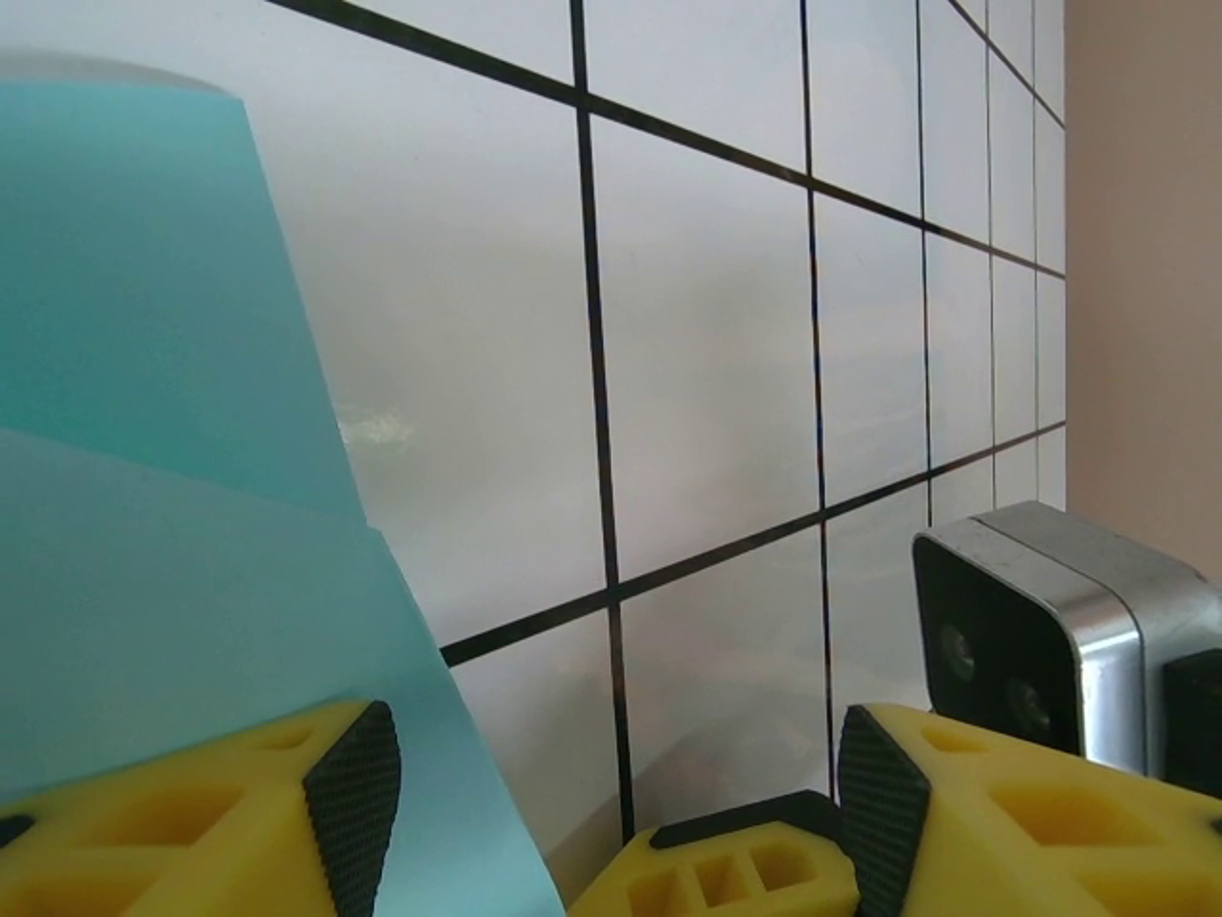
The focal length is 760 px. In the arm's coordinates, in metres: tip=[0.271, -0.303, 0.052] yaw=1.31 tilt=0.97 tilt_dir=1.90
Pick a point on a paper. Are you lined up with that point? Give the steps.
Paper: pixel (153, 478)
Spot straight below the gripper: (412, 678)
Offset right in the image ≈ -0.038 m
Offset up in the image ≈ 0.032 m
Image right, in the arm's axes = (cos(yaw), sin(yaw)) = (cos(1.31), sin(1.31)) = (0.258, 0.966)
Image up, in the arm's axes = (-sin(yaw), cos(yaw)) = (-0.966, 0.258)
Move = offset right × image right + offset up × image up = -0.038 × (0.258, 0.966) + 0.032 × (-0.966, 0.258) = (-0.041, -0.028) m
Goal = tip + move = (0.271, -0.303) + (-0.041, -0.028) = (0.230, -0.331) m
Length of the move = √((-0.041)² + (-0.028)²) = 0.050 m
Lined up (within 0.02 m)? 0.050 ≥ 0.02, so no
